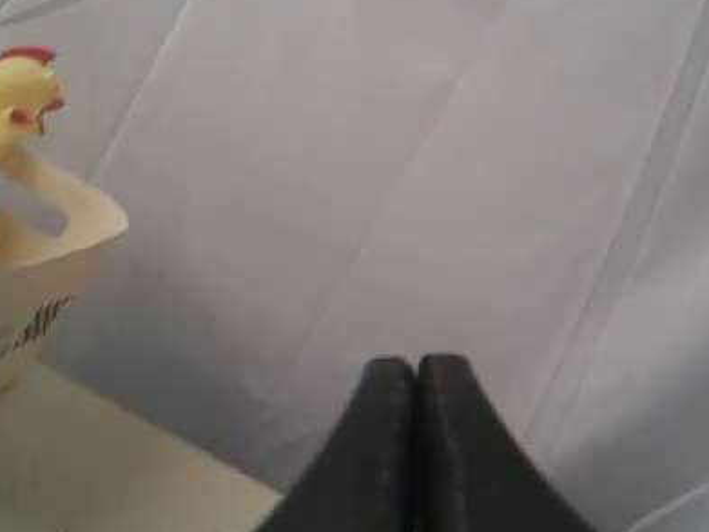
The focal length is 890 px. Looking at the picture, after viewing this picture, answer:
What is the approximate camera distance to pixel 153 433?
2.386ft

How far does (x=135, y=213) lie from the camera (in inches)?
32.44

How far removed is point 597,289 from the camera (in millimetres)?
796

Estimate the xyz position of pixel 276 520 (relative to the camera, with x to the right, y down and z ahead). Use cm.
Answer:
(-0.7, 2.2, 8.1)

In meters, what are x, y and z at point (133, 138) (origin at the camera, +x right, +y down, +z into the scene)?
(-0.197, -0.114, 0.809)

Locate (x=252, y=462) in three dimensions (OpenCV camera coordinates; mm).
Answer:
(-94, 182, 869)

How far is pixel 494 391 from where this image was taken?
2.706 feet

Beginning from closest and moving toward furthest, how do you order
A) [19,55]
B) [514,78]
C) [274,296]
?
[19,55], [514,78], [274,296]

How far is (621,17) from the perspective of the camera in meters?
0.750

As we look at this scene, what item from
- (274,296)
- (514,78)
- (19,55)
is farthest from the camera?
(274,296)

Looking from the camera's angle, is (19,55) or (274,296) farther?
(274,296)

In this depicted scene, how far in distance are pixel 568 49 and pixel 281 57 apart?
9.93 inches

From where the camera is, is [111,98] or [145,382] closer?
[111,98]

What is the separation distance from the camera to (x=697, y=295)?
78.8 centimetres

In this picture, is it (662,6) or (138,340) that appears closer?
(662,6)

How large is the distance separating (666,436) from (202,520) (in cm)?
42.1

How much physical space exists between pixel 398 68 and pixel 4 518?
454 millimetres

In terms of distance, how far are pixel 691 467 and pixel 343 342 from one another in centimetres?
33.7

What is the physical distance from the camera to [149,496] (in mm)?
651

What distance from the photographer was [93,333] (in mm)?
856

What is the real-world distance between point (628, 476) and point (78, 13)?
64.5 centimetres

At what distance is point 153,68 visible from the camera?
79.3 centimetres
